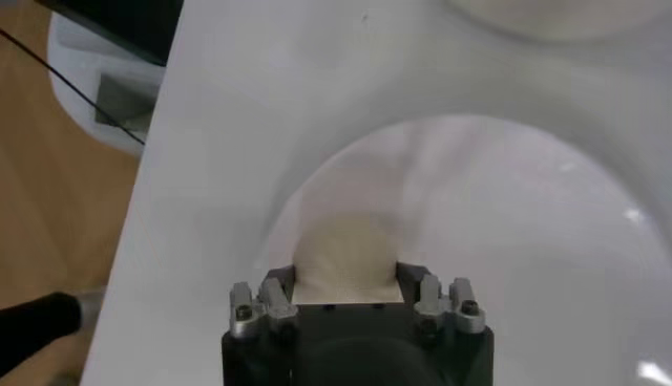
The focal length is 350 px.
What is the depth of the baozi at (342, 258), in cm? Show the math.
Real size ≈ 7.1 cm
Edge pixels: (293, 258), (397, 258)
Apparent size = 397 - 293 = 104 px
Distance from the camera = focal length * real size / apparent size = 350 * 7.1 / 104 = 23.9 cm
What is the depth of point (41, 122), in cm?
108.6
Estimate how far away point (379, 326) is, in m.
0.147
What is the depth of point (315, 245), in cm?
23.8
